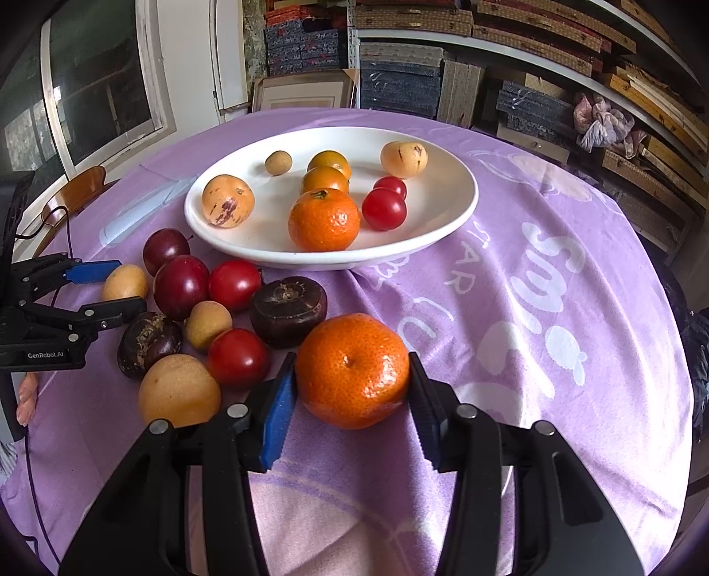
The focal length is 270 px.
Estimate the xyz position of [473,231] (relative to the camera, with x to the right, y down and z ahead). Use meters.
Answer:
(0.095, -0.046, 0.193)

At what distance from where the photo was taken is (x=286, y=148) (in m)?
0.29

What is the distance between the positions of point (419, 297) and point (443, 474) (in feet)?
0.34

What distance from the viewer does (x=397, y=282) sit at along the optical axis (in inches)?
6.73

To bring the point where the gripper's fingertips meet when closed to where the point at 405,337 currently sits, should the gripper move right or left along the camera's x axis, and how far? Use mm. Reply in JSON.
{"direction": "right", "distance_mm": 28}

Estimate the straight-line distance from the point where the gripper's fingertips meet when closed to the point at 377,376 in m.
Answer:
0.04

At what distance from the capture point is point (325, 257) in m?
0.14

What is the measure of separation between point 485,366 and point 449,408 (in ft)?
0.22

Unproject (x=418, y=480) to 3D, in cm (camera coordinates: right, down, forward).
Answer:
(2.6, 7.3, 8.5)

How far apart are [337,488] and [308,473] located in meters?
0.01

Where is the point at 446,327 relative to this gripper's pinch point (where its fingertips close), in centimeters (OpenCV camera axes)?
(5.3, -1.6, 1.9)

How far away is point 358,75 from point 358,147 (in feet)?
3.59

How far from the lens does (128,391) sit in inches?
4.67

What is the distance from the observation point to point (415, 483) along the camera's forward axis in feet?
0.28

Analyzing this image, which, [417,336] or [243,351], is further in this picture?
[417,336]

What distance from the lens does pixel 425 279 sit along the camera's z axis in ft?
0.58

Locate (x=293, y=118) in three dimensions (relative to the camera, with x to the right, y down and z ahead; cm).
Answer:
(-12.6, -37.6, 49.6)

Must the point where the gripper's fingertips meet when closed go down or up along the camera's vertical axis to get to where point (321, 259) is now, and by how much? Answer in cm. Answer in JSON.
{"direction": "up", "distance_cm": 5.3}

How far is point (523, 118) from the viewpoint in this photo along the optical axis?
806 millimetres

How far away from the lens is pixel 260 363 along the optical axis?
11.9 cm

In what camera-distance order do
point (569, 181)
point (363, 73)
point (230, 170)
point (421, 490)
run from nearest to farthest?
point (421, 490)
point (230, 170)
point (569, 181)
point (363, 73)

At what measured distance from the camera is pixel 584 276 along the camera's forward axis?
0.18 meters

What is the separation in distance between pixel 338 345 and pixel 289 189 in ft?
0.65

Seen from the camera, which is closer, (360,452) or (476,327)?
(360,452)

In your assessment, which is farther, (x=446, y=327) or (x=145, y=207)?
(x=145, y=207)

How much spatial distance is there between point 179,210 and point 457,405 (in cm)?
29.2

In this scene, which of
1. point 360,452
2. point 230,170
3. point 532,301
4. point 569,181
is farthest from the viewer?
point 569,181
